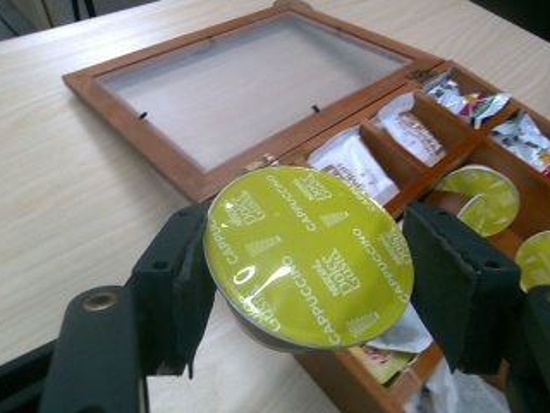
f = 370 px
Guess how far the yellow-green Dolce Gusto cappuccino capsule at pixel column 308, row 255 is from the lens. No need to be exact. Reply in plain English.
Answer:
Seen from the camera, the yellow-green Dolce Gusto cappuccino capsule at pixel column 308, row 255 lies at a depth of 4 in.
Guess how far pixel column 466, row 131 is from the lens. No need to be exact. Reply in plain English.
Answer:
Seen from the camera, pixel column 466, row 131 lies at a depth of 11 in.
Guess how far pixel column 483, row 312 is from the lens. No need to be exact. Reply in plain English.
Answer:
Seen from the camera, pixel column 483, row 312 lies at a depth of 3 in.
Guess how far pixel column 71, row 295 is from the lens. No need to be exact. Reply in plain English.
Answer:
Seen from the camera, pixel column 71, row 295 lies at a depth of 8 in.
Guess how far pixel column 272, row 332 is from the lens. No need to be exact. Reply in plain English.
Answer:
Seen from the camera, pixel column 272, row 332 lies at a depth of 3 in.
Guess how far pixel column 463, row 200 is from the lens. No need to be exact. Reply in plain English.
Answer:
Seen from the camera, pixel column 463, row 200 lies at a depth of 9 in.
